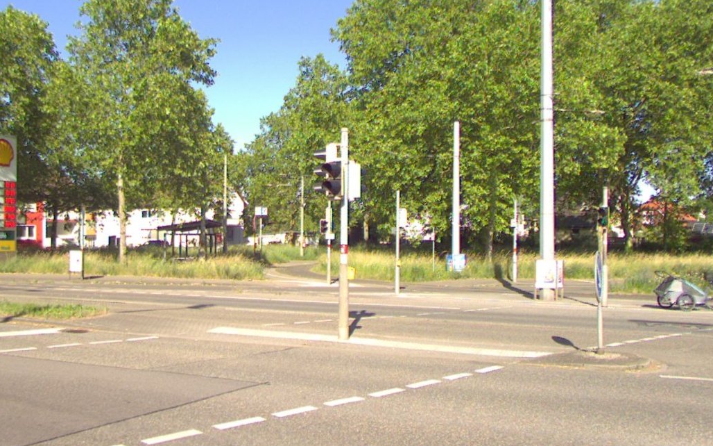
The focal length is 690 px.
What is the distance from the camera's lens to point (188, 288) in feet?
78.2

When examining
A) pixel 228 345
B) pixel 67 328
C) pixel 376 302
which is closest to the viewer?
pixel 228 345

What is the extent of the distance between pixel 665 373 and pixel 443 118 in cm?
3329

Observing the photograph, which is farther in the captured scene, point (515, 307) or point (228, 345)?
point (515, 307)

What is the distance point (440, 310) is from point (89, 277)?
17.6 meters

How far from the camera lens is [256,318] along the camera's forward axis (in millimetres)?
13731

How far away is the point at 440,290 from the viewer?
26210mm

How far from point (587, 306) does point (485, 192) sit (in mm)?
18124

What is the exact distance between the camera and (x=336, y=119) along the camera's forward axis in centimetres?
4774

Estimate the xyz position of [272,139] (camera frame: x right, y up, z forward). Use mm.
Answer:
(-9161, 8678, 74342)

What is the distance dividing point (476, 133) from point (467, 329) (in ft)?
92.2

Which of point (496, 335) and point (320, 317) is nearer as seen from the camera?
point (496, 335)

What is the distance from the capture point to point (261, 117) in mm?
72715

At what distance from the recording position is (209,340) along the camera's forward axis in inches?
411

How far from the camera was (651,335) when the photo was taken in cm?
1309

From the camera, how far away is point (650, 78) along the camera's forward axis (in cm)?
4178

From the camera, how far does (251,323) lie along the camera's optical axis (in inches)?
501

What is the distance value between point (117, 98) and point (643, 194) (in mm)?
46459

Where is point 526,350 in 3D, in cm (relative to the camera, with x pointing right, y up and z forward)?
(238, -177, 1049)

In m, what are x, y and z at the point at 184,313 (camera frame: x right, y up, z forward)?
(-3.69, -1.87, 14.43)

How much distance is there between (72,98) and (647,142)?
3741cm

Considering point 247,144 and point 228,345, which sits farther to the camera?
point 247,144

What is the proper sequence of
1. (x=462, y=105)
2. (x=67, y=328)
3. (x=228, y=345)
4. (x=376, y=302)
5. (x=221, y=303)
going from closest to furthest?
(x=228, y=345) < (x=67, y=328) < (x=221, y=303) < (x=376, y=302) < (x=462, y=105)
